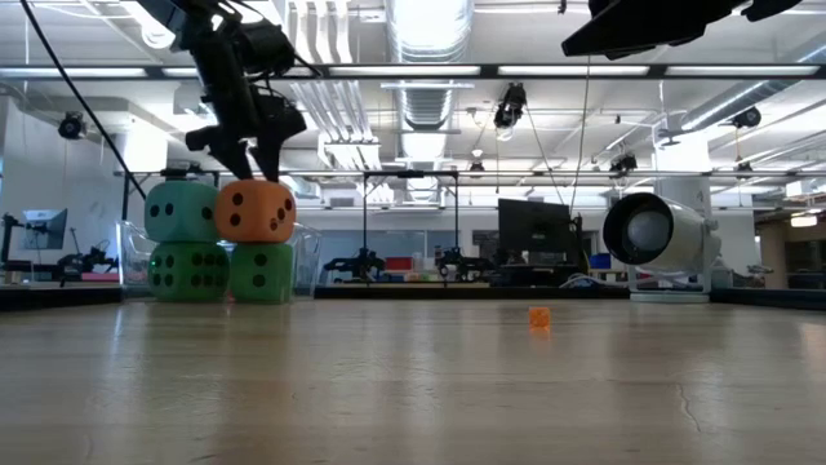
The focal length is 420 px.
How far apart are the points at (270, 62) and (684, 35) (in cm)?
50.6
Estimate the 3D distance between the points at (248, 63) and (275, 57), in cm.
3.9
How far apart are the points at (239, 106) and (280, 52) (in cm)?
10.3
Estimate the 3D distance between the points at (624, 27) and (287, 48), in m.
0.466
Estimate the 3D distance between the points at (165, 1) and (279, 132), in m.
0.199
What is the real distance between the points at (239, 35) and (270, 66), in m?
0.053
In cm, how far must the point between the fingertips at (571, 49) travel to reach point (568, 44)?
0.4
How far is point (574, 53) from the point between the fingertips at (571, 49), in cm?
0.6
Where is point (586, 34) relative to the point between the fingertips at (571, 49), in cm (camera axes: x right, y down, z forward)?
0.8, -0.7, -0.9
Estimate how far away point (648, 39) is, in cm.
29.6
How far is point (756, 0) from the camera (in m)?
0.258
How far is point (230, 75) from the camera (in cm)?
55.2
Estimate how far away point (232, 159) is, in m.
0.626
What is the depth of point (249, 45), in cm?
57.2
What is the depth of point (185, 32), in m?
0.520
